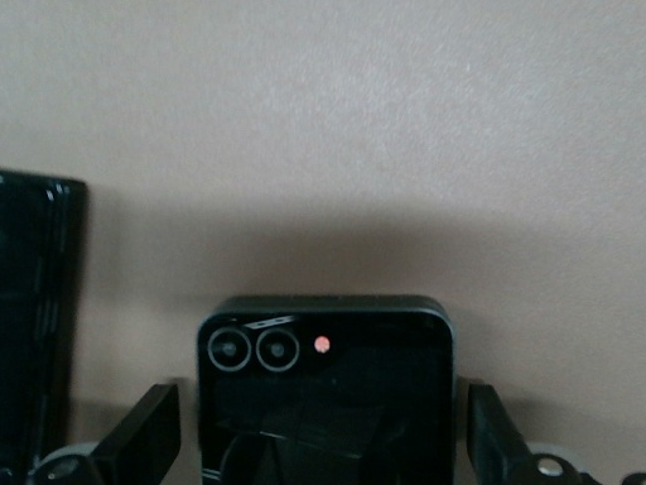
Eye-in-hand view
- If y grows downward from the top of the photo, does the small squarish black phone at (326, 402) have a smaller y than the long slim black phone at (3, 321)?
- no
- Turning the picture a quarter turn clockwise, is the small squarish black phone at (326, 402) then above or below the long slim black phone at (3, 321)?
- below
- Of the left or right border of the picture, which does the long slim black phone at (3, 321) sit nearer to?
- left
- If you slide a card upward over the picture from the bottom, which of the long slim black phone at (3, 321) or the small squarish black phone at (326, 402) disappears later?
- the long slim black phone
